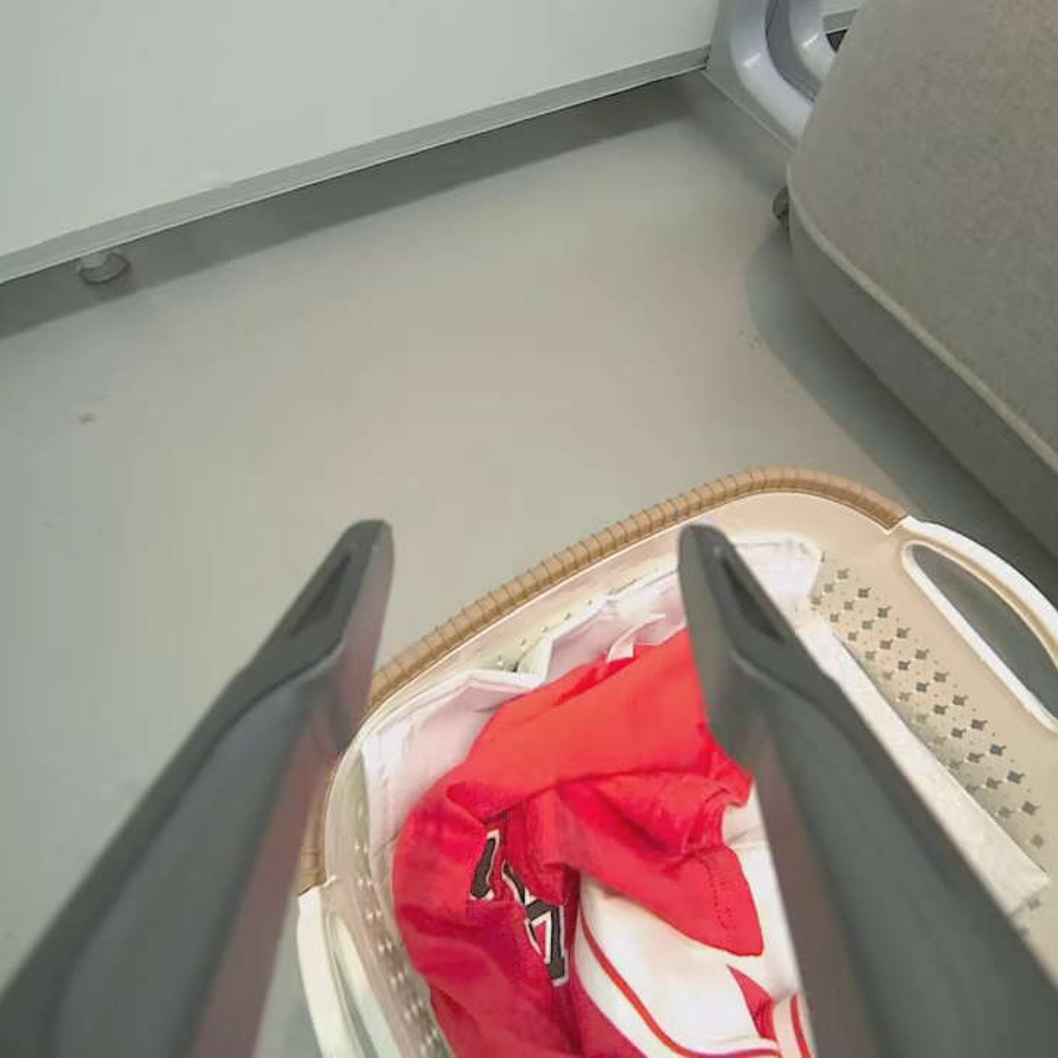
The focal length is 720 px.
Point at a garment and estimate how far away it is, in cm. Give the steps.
Pixel: (594, 788)
Endpoints: (395, 905), (724, 832)
Size in pixels = √((724 − 395)² + (905 − 832)²) = 337 px
Actual size ≈ 13.6 cm
Depth = focal length × actual size / size in pixels = 720 × 13.6 / 337 = 29.1 cm
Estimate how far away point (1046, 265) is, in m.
0.34
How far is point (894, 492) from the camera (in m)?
0.50
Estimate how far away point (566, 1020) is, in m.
0.26
